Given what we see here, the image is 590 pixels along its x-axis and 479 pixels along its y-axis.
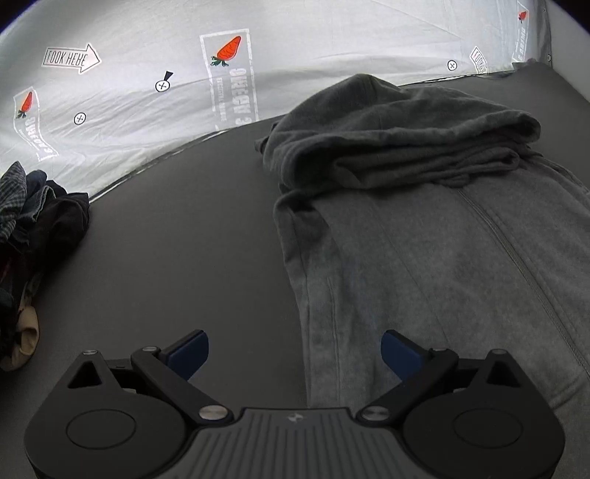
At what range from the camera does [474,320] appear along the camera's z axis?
131mm

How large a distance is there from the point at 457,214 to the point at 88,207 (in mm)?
661

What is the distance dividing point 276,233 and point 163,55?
1.373ft

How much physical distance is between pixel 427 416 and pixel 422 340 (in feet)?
0.302

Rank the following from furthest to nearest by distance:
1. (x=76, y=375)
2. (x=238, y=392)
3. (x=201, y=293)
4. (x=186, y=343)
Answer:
(x=201, y=293) > (x=238, y=392) > (x=186, y=343) > (x=76, y=375)

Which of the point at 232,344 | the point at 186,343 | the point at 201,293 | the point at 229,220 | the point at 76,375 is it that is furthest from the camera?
the point at 229,220

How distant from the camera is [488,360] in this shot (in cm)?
7.5

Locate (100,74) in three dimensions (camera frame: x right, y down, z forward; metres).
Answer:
(-0.364, -0.358, 0.319)

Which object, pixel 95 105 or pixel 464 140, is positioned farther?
pixel 95 105

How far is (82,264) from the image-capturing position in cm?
31.1

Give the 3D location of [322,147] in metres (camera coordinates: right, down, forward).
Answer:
(0.023, -0.096, 0.208)

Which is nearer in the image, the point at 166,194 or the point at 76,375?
the point at 76,375

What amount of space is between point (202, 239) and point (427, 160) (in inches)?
8.89

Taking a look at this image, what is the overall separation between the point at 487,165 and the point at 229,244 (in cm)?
26.4

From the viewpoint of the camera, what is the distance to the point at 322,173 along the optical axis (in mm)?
227

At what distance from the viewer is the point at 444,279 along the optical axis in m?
0.154

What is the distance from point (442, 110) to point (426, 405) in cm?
29.4

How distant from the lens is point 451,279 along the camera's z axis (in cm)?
15.2

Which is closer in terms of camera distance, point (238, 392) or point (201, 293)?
point (238, 392)

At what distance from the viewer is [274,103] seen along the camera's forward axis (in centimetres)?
45.6

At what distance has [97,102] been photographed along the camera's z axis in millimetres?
364

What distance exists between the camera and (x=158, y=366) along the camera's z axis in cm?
8.0

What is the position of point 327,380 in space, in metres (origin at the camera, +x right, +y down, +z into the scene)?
(0.017, 0.060, 0.135)
